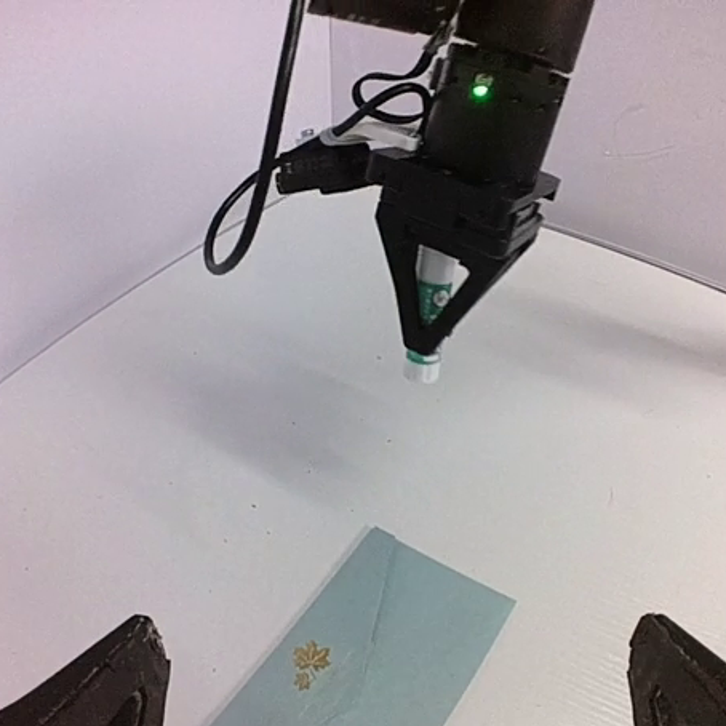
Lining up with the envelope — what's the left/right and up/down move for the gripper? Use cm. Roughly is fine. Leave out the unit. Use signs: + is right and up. [-2, -20]
